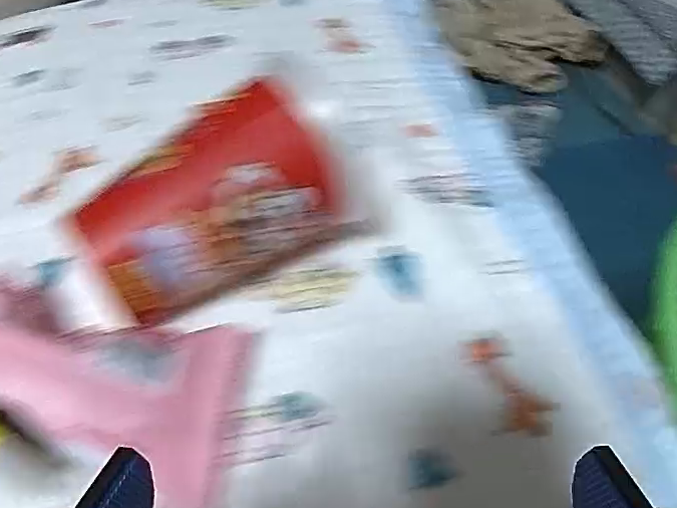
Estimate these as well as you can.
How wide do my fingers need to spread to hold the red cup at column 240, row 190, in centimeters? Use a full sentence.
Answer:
Width-wise, the red cup at column 240, row 190 comes in at 6.6 cm.
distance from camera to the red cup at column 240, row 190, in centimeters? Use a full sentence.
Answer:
The red cup at column 240, row 190 has a depth from the camera of 23.2 cm.
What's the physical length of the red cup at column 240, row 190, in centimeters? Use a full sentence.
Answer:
In real life, the red cup at column 240, row 190 is about 10.3 cm long.
